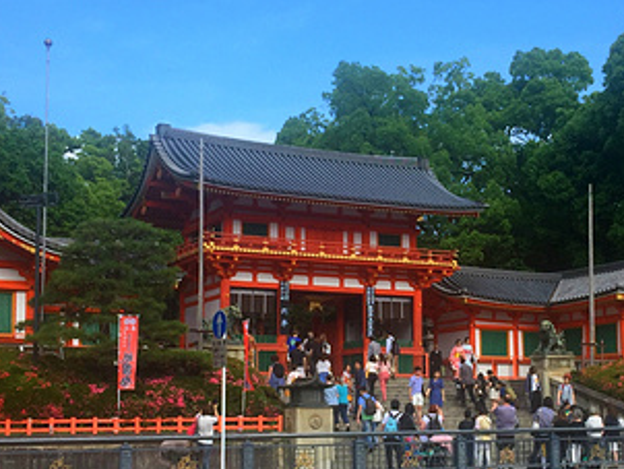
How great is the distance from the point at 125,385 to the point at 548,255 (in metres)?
33.3

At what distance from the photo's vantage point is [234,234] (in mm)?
38804

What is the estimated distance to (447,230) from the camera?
5342 cm

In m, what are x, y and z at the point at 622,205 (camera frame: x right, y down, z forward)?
(15.62, -1.47, 49.45)

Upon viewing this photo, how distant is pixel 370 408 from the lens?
1066 inches

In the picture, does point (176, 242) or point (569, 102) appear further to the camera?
point (569, 102)

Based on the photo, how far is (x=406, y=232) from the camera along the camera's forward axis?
42690mm

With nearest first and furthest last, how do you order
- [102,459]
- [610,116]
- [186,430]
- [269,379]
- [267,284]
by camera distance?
[102,459]
[186,430]
[269,379]
[267,284]
[610,116]

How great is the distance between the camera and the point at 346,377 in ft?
103

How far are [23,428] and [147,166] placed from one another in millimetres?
17790

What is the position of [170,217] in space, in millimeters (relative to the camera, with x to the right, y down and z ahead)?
(-5933, -651, 42789)

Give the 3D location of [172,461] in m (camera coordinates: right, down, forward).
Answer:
(-2.97, 4.85, 21.18)

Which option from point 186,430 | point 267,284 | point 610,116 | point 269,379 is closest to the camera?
point 186,430

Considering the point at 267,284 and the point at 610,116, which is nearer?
the point at 267,284

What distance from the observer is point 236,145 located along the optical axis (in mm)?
43186

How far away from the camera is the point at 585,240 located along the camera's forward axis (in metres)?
52.1

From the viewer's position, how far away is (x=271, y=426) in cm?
2694

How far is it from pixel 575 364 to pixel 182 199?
16.9 m

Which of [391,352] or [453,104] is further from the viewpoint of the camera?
[453,104]

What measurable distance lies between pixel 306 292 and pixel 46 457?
20541 mm

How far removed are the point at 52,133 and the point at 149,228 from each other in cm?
3854

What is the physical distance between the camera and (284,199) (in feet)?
130

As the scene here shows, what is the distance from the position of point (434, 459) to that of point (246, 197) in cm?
2031
